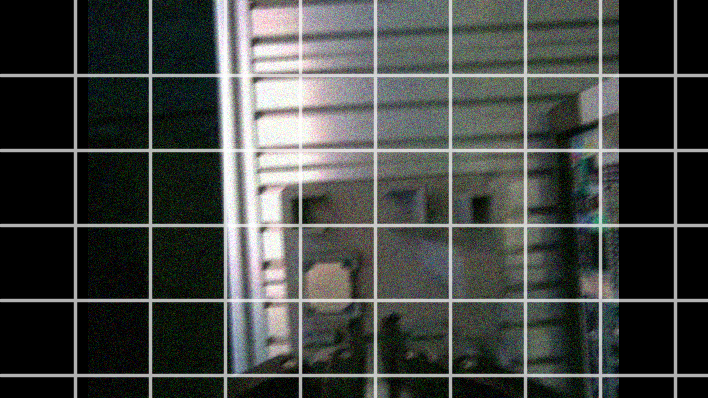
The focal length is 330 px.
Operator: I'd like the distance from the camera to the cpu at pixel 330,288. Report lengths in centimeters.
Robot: about 32.3 centimeters
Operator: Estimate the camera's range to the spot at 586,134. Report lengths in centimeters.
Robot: about 30.8 centimeters
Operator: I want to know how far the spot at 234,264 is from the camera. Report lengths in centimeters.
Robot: about 34.5 centimeters
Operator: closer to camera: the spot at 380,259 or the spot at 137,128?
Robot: the spot at 380,259
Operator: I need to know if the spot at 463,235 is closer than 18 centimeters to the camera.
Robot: no
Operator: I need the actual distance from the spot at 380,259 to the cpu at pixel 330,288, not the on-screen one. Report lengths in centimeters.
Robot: about 6.0 centimeters
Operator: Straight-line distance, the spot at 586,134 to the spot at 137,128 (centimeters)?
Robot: about 125.8 centimeters
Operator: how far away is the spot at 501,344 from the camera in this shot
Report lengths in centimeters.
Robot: about 34.4 centimeters
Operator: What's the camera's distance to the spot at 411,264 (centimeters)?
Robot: about 34.0 centimeters
